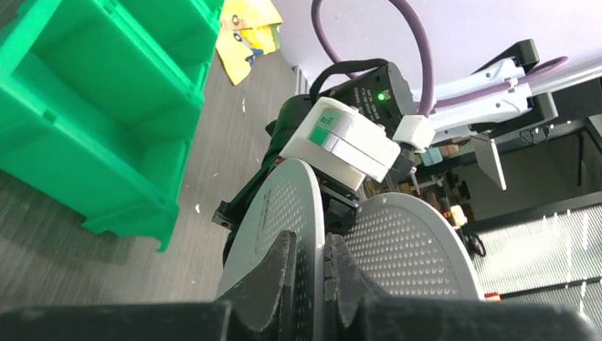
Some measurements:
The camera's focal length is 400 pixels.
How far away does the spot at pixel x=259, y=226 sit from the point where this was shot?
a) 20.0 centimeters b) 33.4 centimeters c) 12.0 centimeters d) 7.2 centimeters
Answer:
a
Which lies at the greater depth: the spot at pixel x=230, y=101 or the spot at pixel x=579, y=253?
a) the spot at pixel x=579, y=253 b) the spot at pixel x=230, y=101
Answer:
a
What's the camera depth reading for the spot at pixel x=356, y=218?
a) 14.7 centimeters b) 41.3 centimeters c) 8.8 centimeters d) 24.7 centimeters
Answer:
d
